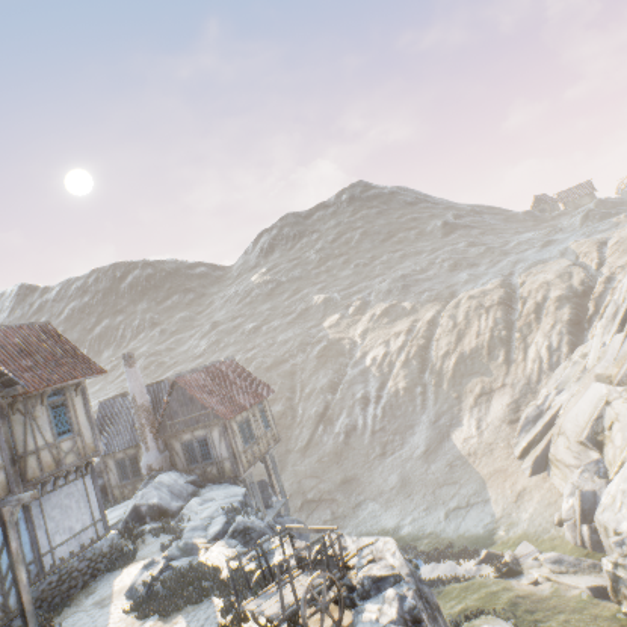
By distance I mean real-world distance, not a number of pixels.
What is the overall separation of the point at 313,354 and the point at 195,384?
42.6 meters

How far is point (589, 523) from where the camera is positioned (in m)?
28.3

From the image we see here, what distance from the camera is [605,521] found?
25378 mm

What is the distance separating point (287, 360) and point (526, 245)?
43.9 metres

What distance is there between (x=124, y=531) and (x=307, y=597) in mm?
14760

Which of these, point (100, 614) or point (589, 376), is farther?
point (589, 376)

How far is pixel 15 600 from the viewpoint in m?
13.8

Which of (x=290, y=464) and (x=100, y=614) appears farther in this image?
(x=290, y=464)

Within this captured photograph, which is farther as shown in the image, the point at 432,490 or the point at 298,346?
the point at 298,346

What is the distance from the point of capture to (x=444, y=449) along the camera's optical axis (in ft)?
143

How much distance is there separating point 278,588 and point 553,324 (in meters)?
45.4

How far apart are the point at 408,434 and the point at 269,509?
2153 centimetres

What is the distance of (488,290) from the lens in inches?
2441

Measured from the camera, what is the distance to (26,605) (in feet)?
44.5

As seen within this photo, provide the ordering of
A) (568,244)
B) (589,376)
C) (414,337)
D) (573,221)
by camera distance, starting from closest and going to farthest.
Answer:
1. (589,376)
2. (414,337)
3. (568,244)
4. (573,221)

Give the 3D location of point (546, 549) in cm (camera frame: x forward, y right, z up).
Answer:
(2890, 1248, -1264)

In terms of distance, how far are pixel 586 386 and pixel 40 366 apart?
33.7 m

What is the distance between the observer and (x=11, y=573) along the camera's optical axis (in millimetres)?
13609

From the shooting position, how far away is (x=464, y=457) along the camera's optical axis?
41.7 meters

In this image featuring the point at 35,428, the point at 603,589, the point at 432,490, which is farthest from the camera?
the point at 432,490

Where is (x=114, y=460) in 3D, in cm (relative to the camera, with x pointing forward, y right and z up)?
(2873, -1193, -860)

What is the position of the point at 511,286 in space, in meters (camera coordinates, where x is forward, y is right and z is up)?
(62.93, 24.53, 3.70)

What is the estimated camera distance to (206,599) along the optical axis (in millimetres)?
13631
